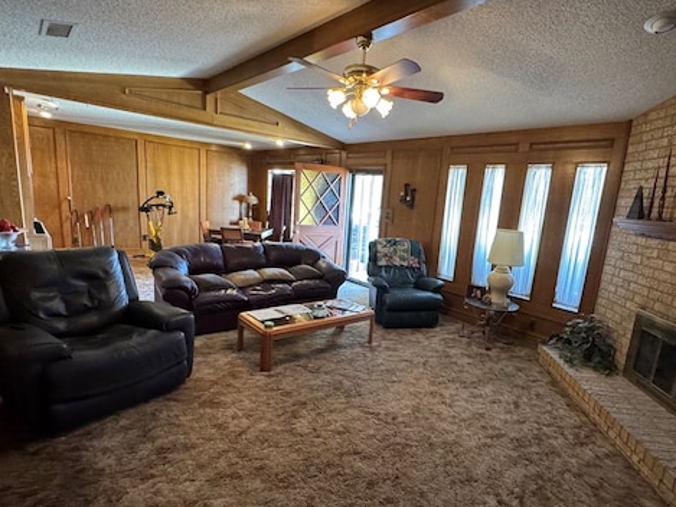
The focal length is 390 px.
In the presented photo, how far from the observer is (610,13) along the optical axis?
222 centimetres

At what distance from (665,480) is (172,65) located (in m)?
5.07

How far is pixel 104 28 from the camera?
2967 millimetres

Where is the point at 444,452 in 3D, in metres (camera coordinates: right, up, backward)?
(0.64, -1.19, -2.21)

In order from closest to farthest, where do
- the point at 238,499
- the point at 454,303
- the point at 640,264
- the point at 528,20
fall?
the point at 238,499, the point at 528,20, the point at 640,264, the point at 454,303

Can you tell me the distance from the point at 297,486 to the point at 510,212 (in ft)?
12.1

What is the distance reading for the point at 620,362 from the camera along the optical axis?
3.04 m

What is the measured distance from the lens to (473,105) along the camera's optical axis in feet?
13.1

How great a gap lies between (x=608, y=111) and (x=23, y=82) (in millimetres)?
5327

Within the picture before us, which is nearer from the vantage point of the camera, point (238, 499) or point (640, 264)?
point (238, 499)

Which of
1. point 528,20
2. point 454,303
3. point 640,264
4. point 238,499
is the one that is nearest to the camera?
point 238,499

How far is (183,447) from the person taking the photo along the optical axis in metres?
2.21

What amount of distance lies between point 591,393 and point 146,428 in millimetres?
3010

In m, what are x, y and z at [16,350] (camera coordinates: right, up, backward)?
(-1.71, -0.53, -2.20)

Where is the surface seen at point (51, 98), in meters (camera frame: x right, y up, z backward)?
(-2.94, 1.59, -4.38)

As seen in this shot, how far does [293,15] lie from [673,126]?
298 centimetres

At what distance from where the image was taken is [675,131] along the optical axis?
285 cm

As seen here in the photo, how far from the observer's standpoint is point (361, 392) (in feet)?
9.49

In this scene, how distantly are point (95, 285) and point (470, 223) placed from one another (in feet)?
12.9

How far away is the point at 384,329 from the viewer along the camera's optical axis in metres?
4.34

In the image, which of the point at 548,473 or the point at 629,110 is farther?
the point at 629,110

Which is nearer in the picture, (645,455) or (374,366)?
(645,455)

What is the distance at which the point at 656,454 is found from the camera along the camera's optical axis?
1.99 metres
